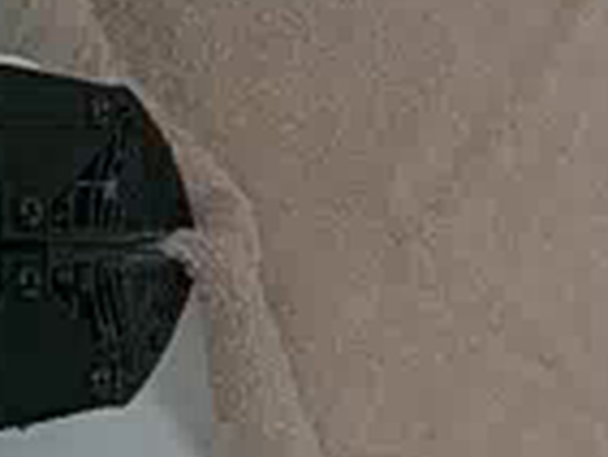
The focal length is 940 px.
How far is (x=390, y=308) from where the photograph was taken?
0.367 meters

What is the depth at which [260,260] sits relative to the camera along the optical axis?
32.9 cm

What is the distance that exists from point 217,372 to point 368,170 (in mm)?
91

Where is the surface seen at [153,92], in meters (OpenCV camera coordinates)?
(-0.044, -0.042, 0.304)

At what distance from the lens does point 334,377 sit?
35.7 cm

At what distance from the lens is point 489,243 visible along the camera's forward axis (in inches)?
15.47

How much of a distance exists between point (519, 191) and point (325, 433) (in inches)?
5.26

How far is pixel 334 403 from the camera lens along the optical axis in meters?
0.358

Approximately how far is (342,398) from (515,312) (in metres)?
0.096

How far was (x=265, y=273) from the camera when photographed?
33.4 centimetres

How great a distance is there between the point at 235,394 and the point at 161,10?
12.8 centimetres

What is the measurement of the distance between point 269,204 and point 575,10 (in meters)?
0.179

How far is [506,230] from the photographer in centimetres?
39.8

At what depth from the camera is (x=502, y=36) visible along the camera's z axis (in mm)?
385

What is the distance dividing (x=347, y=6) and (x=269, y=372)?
0.132 meters

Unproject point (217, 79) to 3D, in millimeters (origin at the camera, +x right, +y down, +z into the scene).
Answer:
(-26, -48, 314)

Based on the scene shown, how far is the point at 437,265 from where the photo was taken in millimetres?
377

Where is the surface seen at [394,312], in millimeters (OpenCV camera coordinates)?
(37, 33, 369)
